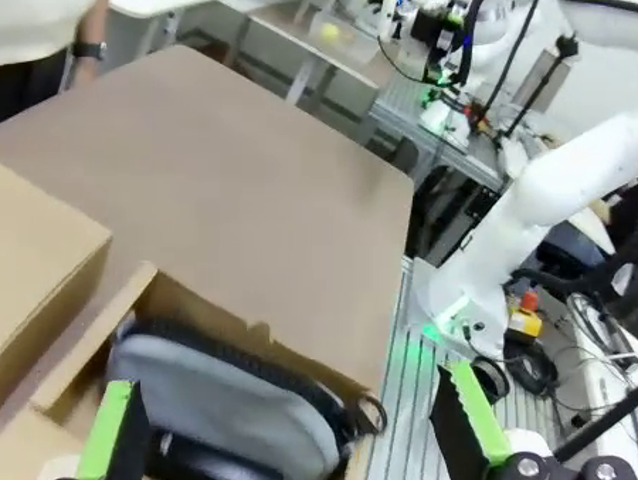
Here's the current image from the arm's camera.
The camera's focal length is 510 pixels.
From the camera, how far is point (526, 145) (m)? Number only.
2.231
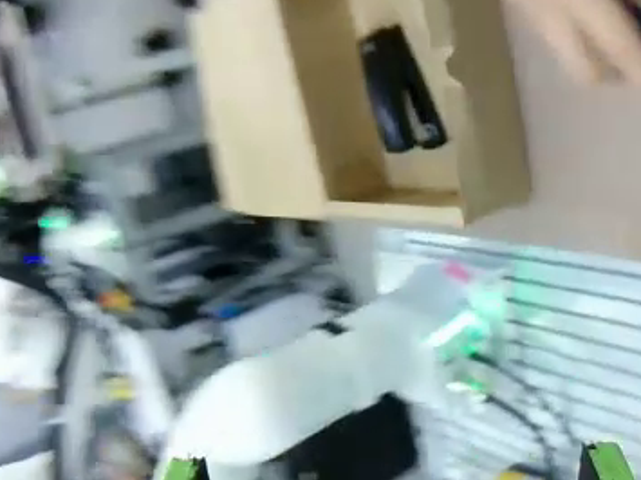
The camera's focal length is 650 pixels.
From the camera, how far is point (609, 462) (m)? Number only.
0.127
